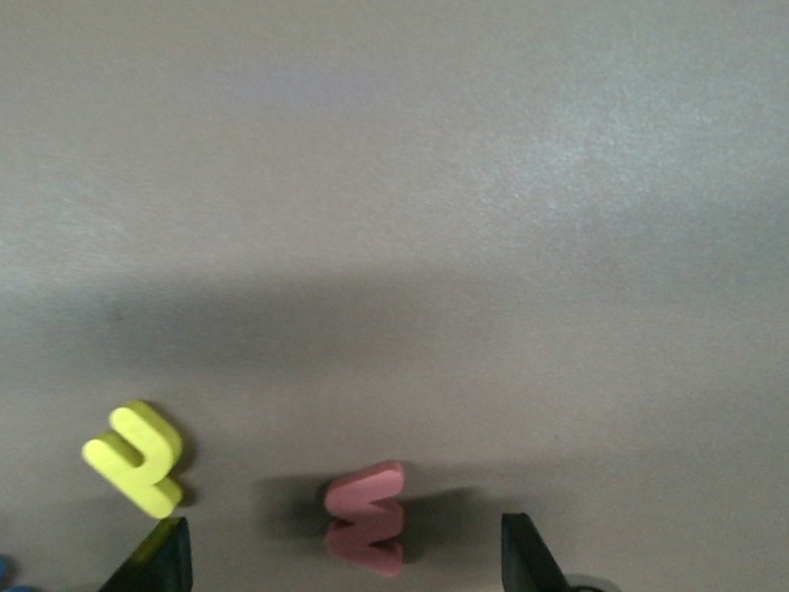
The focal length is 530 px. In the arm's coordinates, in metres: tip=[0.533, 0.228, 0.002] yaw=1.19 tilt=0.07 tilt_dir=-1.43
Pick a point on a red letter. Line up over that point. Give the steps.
Red letter: pixel (367, 514)
Spot straight below the gripper: (346, 522)
Offset right in the picture ≈ 0.006 m
Offset up in the picture ≈ 0.004 m
Picture right, in the arm's axes = (cos(yaw), sin(yaw)) = (cos(1.19), sin(1.19)) = (0.372, 0.928)
Picture up, in the arm's axes = (-sin(yaw), cos(yaw)) = (-0.928, 0.372)
Move = offset right × picture right + offset up × picture up = 0.006 × (0.372, 0.928) + 0.004 × (-0.928, 0.372) = (-0.001, 0.007) m
Goal = tip + move = (0.533, 0.228) + (-0.001, 0.007) = (0.532, 0.235) m
Distance to move = √((-0.001)² + 0.007²) = 0.007 m
Already lined up (within 0.02 m)? 0.007 < 0.02, so yes
